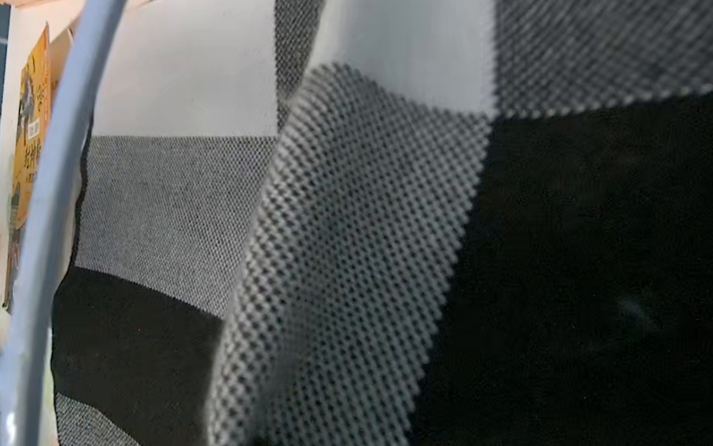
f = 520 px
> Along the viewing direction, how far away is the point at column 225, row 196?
216 mm
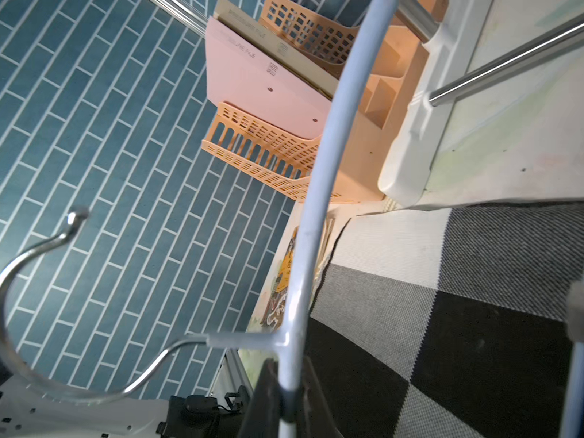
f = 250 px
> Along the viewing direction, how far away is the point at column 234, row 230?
715 mm
